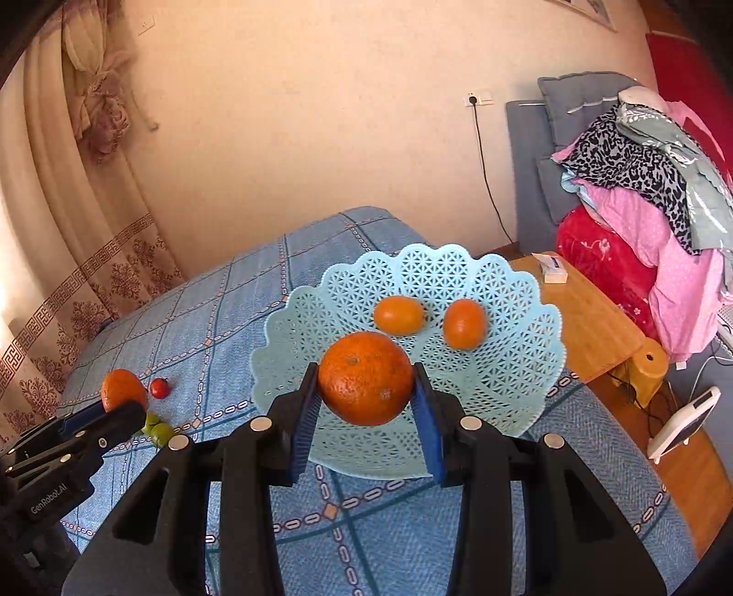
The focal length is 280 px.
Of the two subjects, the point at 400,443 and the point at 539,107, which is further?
the point at 539,107

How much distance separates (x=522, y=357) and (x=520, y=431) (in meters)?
0.082

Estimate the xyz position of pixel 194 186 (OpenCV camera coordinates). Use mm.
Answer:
(-694, -469, 943)

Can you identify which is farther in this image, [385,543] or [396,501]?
[396,501]

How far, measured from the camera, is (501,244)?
143.7 centimetres

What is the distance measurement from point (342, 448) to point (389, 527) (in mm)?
59

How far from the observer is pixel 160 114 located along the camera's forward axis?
28.54 inches

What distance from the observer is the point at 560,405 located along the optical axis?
0.153m

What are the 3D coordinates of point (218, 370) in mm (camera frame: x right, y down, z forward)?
(-166, 79, 286)

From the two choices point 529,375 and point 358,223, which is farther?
point 358,223

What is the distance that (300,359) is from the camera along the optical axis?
0.724 ft

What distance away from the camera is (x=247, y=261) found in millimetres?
520

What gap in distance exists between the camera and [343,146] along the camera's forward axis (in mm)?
1016

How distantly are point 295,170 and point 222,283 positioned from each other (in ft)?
2.411

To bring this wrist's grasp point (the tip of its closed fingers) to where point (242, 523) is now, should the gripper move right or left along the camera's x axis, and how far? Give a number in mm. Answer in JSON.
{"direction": "left", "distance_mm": 26}

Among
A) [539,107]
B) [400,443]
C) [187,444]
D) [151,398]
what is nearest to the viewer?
[187,444]

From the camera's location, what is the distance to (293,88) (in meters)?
0.840

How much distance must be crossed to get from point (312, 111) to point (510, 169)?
100.1 centimetres

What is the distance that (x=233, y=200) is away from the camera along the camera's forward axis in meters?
1.021

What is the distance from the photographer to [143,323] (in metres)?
0.446

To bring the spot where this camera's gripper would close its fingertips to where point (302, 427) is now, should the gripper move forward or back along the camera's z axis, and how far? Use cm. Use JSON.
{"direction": "back", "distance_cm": 4.8}

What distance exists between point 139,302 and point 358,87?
1139mm

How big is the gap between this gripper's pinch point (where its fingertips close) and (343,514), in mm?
99

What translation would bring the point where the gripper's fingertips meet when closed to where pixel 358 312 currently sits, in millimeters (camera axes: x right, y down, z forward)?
(-5, -25, 137)

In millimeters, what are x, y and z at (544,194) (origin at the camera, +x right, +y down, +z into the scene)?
(860, -504, 1070)

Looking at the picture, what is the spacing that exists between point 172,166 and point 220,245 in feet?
1.380

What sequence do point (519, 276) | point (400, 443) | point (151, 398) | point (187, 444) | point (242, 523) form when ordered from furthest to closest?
point (151, 398), point (519, 276), point (400, 443), point (187, 444), point (242, 523)
